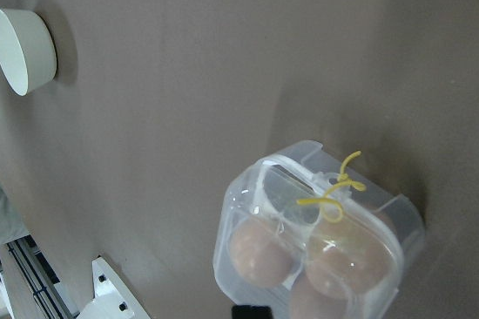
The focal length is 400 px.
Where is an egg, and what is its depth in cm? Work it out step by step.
Position in the image: (261, 257)
Edge pixels: (245, 221), (274, 285)
Size in pixels = sqrt((274 - 245)^2 + (285 - 221)^2) = 70 px
Physical size ≈ 4.1 cm
Depth = focal length * physical size / size in pixels = 400 * 4.1 / 70 = 23.4 cm
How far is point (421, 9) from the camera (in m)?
0.191
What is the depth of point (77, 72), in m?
0.511
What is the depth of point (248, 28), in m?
0.275
